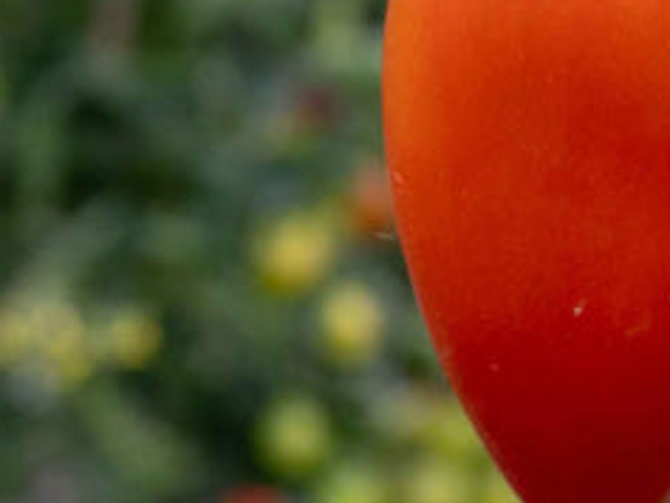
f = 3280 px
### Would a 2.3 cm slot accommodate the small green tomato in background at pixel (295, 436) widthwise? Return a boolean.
false

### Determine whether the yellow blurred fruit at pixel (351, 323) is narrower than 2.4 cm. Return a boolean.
false

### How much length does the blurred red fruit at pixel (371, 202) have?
Probably 4 cm.

